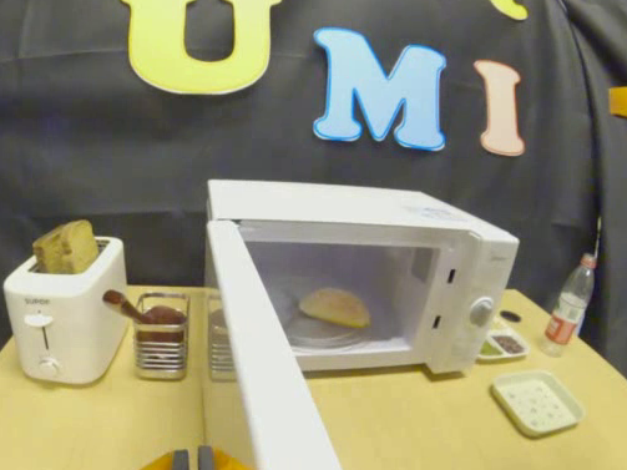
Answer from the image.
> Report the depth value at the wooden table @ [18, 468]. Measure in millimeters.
Roughly 273 mm from the viewpoint.
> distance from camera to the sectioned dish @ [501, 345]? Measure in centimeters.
Looks like 72.5 cm.
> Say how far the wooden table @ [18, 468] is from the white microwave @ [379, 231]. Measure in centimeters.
That's roughly 54.3 cm.
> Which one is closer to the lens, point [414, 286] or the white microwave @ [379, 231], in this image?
It looks like the white microwave @ [379, 231] is nearer.
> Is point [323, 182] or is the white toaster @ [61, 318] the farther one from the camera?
Point [323, 182], it's more distant.
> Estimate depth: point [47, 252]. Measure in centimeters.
Depth: 44.3 cm.
